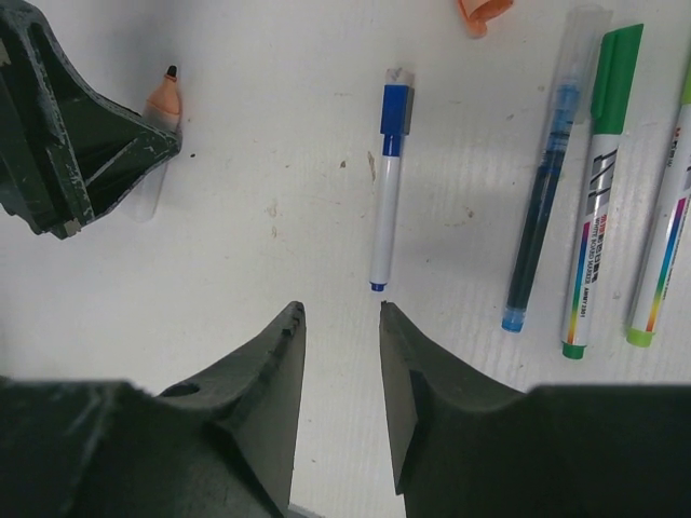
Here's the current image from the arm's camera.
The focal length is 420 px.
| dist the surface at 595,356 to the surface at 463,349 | 6.0 cm |
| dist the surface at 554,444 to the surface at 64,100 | 22.5 cm |
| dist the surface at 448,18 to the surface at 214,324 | 22.8 cm |
